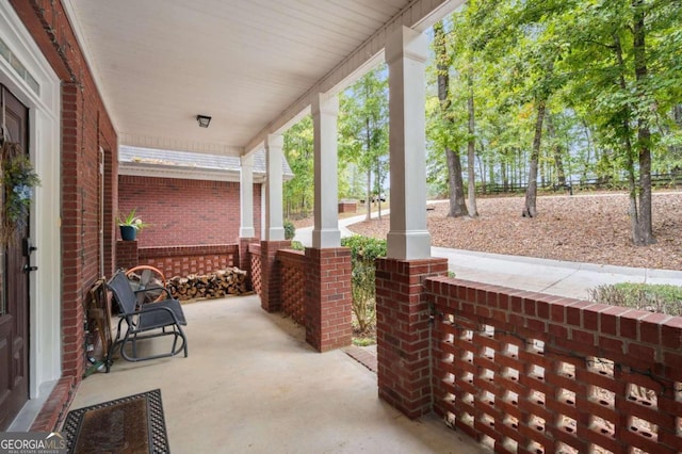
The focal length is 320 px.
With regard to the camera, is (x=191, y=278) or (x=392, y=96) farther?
(x=191, y=278)

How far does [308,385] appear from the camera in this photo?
2646mm

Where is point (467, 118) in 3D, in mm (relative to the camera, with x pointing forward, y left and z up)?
(10438, -4058, 3476)

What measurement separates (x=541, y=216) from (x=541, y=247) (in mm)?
2988

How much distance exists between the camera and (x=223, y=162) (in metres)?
8.62

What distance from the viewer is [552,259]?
7.94 m

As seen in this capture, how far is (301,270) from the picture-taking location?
414cm

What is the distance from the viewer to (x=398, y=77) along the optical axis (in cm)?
239

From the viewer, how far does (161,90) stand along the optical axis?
371 cm

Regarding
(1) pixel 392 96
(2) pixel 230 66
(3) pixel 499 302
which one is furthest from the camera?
(2) pixel 230 66

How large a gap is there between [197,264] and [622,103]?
7999 mm

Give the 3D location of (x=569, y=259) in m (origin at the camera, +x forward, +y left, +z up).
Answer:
(7.78, -5.47, -0.78)

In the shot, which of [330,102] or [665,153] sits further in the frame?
[665,153]

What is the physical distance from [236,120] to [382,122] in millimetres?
9286

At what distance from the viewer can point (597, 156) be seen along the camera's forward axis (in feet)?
31.5

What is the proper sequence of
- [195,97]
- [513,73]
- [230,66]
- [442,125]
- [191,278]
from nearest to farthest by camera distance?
[230,66] < [195,97] < [191,278] < [513,73] < [442,125]

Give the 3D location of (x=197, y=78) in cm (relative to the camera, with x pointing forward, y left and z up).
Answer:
(343, 152, 157)

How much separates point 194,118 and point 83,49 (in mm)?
1984

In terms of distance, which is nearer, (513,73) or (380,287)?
(380,287)

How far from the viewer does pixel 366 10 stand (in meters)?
2.34

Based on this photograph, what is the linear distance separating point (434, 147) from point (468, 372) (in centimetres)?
1116

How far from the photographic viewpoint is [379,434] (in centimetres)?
201

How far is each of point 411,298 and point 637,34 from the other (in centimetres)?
700
